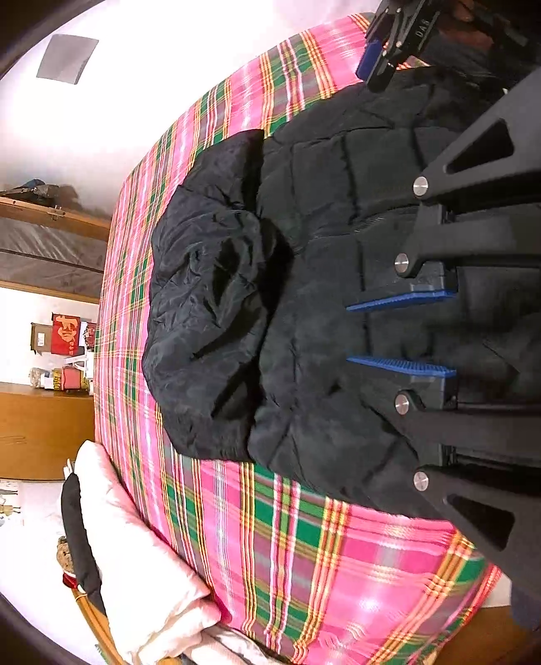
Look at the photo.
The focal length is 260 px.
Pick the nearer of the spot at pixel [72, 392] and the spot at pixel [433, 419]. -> the spot at pixel [433, 419]
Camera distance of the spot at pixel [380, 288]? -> roughly 9.2 cm
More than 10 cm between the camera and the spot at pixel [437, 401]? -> no
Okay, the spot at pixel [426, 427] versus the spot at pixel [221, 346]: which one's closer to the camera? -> the spot at pixel [426, 427]
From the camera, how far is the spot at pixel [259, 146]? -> roughly 27.1 cm
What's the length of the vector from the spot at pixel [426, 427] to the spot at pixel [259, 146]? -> roughly 35.8 cm
